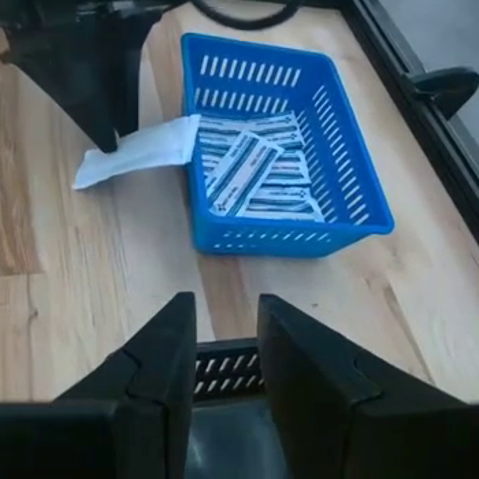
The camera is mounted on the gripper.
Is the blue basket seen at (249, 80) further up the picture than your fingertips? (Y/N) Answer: Y.
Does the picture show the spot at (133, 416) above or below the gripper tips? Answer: Below.
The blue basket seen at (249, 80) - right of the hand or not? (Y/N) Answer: Y.
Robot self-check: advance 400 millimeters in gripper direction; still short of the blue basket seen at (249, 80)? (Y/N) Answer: N.
